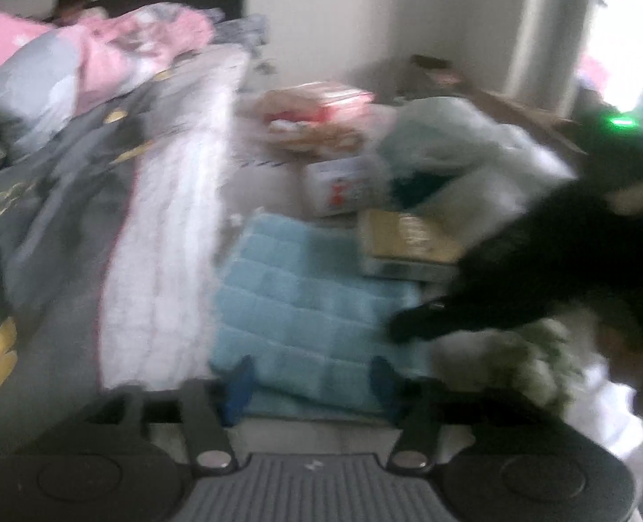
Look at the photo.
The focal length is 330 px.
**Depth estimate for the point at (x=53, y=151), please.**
13.3 inches

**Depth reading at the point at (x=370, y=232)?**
9.7 inches

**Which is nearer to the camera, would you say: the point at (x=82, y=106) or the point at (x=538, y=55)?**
the point at (x=82, y=106)

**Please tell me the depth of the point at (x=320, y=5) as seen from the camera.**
58.3 inches

